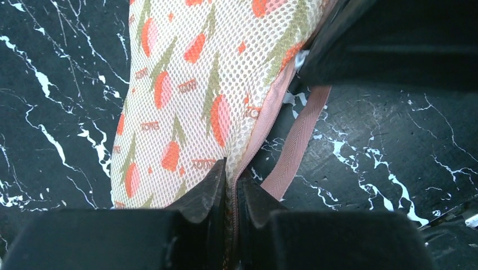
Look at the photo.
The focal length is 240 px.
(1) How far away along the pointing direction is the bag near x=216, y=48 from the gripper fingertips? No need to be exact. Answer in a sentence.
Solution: That'd be 6 centimetres.
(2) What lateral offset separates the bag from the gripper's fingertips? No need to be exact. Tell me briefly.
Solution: Something like 1 centimetre to the left.
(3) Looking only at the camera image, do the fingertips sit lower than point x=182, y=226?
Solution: No.
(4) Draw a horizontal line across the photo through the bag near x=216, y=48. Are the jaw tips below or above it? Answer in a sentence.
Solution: The jaw tips appear below the bag near x=216, y=48 in the photo.
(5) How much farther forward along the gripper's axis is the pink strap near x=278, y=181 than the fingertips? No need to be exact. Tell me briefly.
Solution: About 4 centimetres, forward only.
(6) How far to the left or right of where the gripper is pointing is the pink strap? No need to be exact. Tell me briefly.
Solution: Looks like 4 centimetres to the right.
